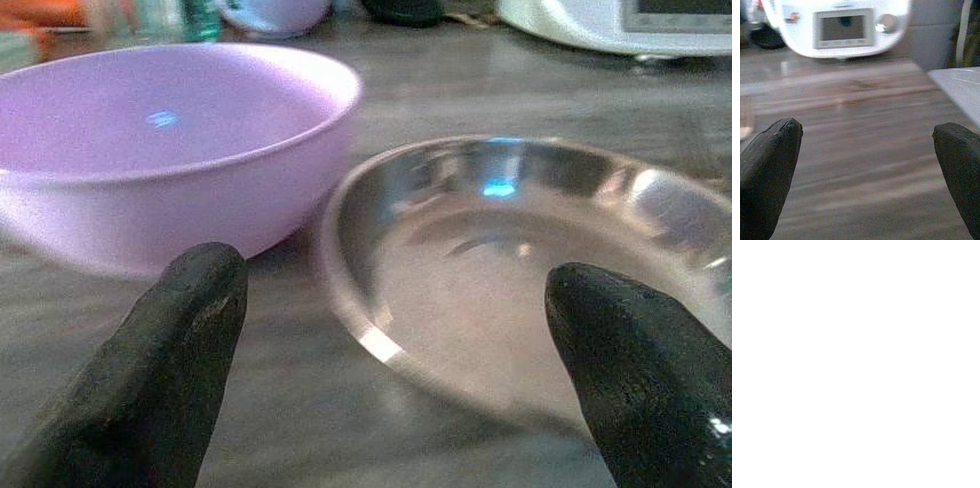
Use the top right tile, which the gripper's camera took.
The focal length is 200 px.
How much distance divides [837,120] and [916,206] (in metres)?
0.13

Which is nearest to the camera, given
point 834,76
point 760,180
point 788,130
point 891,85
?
point 760,180

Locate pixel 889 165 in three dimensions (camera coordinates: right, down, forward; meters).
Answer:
(0.025, 0.039, 0.174)

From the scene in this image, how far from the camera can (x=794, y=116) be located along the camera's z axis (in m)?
0.25

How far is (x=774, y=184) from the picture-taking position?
69 mm

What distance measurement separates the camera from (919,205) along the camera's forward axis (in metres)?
0.14

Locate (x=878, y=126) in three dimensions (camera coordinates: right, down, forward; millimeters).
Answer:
(20, 7, 224)

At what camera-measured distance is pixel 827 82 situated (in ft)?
1.13

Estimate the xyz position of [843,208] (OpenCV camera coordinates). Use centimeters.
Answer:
(-1.1, 6.2, 14.3)

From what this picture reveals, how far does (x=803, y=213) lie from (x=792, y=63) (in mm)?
383

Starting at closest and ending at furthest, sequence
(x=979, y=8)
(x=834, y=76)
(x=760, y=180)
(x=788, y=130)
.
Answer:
(x=760, y=180) < (x=788, y=130) < (x=834, y=76) < (x=979, y=8)

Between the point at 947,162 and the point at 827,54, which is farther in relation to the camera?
the point at 827,54

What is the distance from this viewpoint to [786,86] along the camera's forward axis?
34.2 centimetres

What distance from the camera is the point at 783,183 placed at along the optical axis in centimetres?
7.6

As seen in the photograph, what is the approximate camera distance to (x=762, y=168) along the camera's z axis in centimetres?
6.2

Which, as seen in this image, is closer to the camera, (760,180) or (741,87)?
(760,180)

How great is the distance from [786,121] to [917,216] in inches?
4.10

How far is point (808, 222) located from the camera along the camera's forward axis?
0.443 feet

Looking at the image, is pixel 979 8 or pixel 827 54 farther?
pixel 979 8

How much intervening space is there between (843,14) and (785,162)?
0.41 m

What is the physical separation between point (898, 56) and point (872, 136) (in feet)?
0.94

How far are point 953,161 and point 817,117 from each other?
7.43 inches

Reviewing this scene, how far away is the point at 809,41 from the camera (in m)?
0.42
